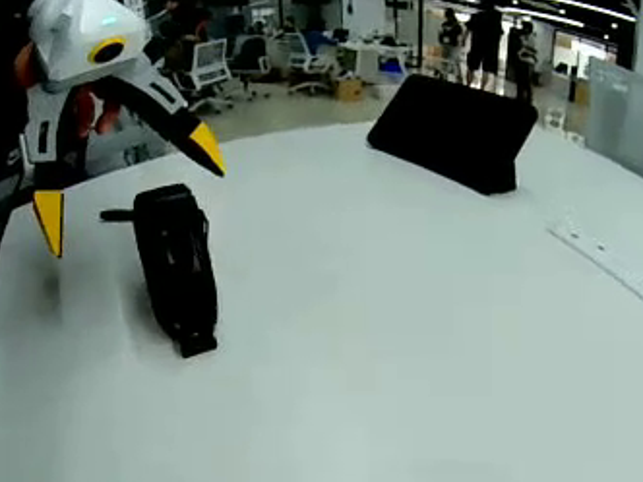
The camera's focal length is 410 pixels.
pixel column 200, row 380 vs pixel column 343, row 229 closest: Pixel column 200, row 380.
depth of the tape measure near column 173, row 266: 25.2 cm.
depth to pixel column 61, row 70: 22.1 cm.
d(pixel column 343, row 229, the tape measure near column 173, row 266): 16.1 cm.
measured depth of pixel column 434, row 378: 22.3 cm.
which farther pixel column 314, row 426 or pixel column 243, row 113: Pixel column 243, row 113.
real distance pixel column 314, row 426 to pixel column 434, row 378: 7.7 cm.
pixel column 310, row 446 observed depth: 18.4 cm.
